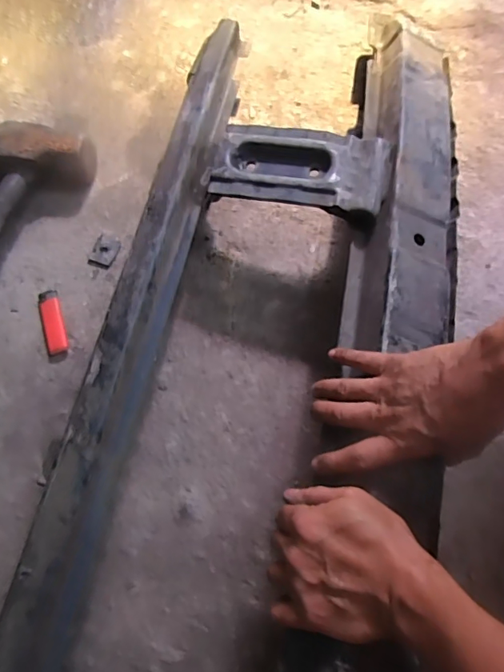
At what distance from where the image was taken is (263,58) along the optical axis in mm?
685

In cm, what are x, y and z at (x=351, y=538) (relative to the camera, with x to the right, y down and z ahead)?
(7.2, 14.7, 34.3)

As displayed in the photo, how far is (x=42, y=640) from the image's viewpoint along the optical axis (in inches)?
15.20

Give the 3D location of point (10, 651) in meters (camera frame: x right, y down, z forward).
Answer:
(-0.192, 0.251, 0.376)

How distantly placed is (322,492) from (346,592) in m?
0.074

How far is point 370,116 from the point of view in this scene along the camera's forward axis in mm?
578

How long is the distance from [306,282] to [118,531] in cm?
35.1

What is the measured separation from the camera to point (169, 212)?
0.510 meters

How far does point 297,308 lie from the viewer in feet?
1.869

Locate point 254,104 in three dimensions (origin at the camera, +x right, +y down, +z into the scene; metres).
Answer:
(0.004, -0.329, 0.671)

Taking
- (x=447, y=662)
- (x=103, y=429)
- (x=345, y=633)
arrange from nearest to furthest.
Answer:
(x=447, y=662), (x=345, y=633), (x=103, y=429)

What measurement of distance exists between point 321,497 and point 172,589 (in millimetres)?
210

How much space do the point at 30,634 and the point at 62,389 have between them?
244mm

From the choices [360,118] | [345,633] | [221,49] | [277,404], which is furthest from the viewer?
[360,118]

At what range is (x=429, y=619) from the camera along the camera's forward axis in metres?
0.301

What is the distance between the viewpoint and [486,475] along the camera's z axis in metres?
0.501

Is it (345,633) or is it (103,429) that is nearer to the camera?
(345,633)

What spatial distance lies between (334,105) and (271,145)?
21.7 centimetres

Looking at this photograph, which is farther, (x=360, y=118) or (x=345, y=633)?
(x=360, y=118)

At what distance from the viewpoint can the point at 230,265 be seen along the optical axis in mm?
591

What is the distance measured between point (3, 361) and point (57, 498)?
0.210m

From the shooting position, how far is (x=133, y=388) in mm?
462
